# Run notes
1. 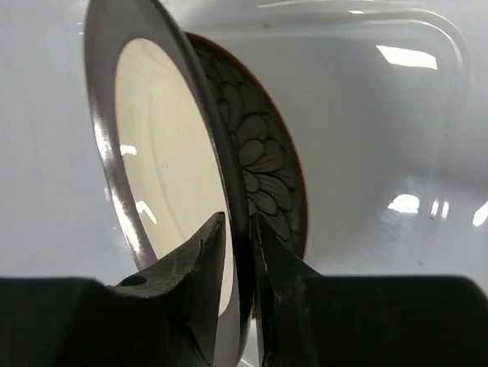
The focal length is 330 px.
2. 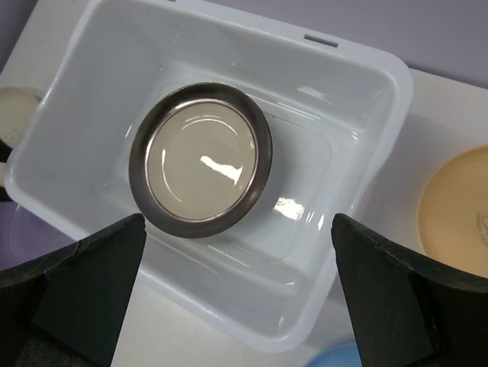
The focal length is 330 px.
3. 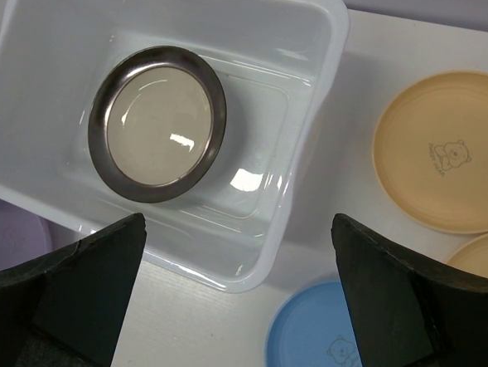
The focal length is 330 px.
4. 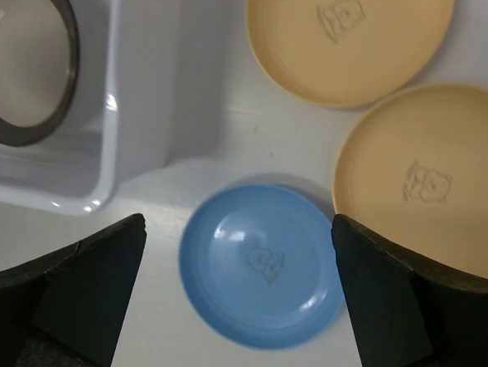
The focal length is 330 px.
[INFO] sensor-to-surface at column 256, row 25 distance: 14 inches
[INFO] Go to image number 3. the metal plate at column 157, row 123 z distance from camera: 19 inches
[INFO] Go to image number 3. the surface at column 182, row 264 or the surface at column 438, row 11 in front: The surface at column 182, row 264
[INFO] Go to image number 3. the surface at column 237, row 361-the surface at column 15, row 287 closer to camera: The surface at column 15, row 287
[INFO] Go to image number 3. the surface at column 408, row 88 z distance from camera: 16 inches
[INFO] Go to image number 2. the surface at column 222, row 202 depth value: 18 inches
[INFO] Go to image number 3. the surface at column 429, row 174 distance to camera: 16 inches
